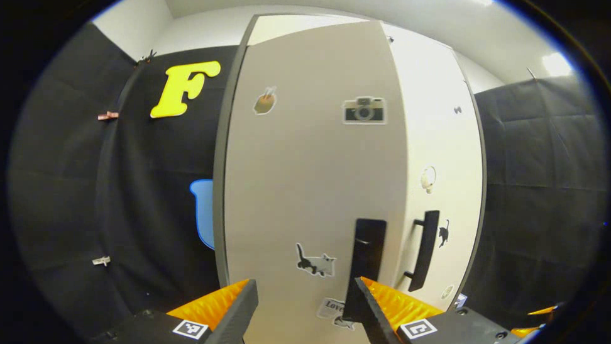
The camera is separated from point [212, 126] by 68 centimetres.
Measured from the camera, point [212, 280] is 61 centimetres away.
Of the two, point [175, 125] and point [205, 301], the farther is point [175, 125].
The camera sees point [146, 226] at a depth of 57 centimetres.
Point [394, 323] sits 6 centimetres from the camera.
